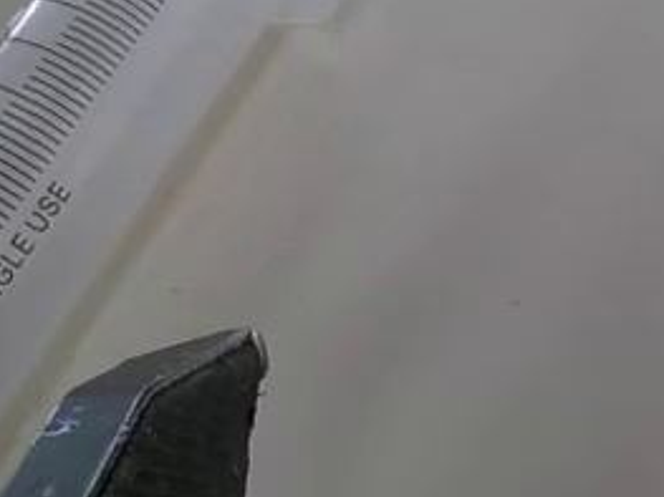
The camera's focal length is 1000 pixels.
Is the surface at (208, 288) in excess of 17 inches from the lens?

nope

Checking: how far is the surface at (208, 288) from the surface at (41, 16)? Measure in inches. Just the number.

2.3

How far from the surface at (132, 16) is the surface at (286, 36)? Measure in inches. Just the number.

1.6

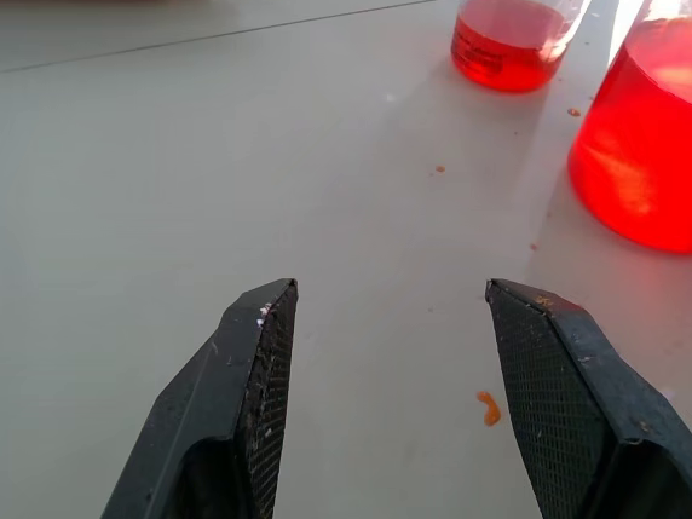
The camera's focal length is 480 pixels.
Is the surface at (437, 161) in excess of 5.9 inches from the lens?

yep

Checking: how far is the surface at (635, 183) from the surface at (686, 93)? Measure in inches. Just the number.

1.5

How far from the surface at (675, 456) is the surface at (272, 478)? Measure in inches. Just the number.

2.2

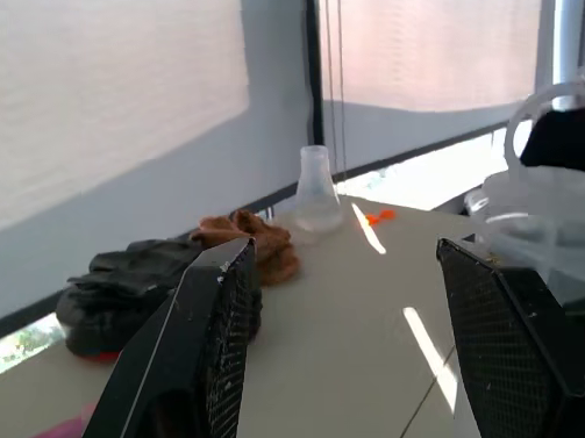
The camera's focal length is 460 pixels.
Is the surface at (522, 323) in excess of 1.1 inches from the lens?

yep

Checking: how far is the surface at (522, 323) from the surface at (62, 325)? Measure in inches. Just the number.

21.4

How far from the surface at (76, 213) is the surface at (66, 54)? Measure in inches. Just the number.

10.0

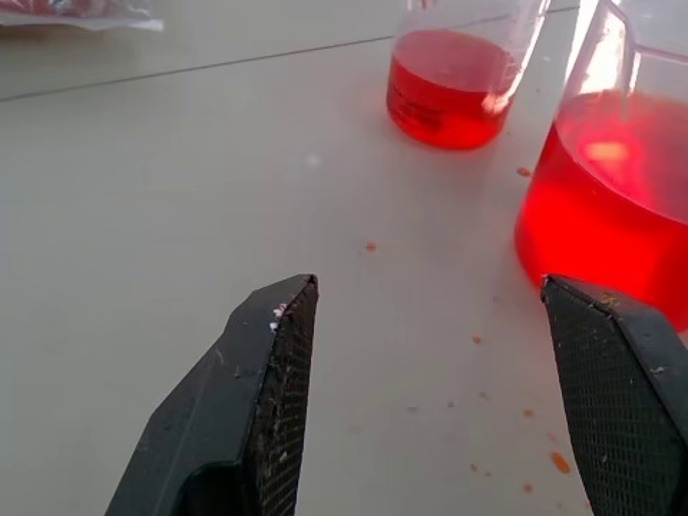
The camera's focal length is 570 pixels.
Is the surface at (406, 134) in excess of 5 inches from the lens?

yep

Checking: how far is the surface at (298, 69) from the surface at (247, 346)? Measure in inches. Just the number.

11.0

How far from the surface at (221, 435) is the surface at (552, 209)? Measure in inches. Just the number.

6.7

